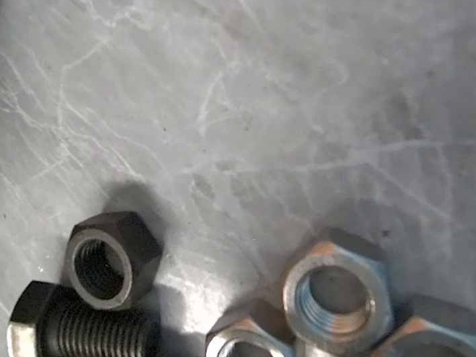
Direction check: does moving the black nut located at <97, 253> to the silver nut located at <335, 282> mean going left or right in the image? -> right
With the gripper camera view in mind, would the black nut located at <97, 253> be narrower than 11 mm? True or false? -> False
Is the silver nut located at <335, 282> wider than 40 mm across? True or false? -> False
